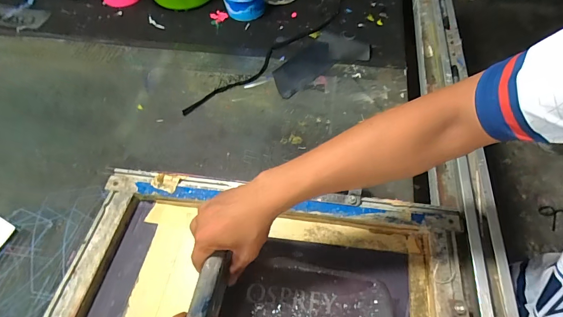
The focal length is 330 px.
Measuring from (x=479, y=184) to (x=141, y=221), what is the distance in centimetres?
55.7

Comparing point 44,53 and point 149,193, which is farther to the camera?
point 44,53

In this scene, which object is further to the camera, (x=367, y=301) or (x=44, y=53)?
(x=44, y=53)

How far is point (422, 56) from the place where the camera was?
74.1 centimetres

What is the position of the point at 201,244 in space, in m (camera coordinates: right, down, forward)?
(-0.088, 0.095, 0.387)

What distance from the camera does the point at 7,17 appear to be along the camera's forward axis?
2.812 ft

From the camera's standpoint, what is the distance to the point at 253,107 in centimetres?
65.4

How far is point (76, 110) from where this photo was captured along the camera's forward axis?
0.674 metres

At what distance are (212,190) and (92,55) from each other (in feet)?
1.519

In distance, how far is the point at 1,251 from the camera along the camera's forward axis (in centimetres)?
54.8

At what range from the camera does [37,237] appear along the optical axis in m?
0.556

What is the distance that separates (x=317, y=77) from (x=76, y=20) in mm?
621

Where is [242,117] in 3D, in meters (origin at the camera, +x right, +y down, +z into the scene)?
(-0.073, -0.080, 0.640)

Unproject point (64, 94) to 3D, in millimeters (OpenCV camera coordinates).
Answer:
(-427, -130, 694)

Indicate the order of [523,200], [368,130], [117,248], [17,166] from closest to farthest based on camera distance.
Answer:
[368,130] → [117,248] → [17,166] → [523,200]

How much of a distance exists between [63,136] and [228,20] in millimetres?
437

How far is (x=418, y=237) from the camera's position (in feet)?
1.655

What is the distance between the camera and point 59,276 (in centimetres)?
52.3

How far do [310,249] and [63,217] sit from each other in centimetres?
39.8

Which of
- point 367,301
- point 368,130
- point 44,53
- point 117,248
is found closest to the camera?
point 368,130

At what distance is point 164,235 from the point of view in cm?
53.3

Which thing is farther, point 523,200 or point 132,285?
point 523,200

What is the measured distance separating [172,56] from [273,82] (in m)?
0.244
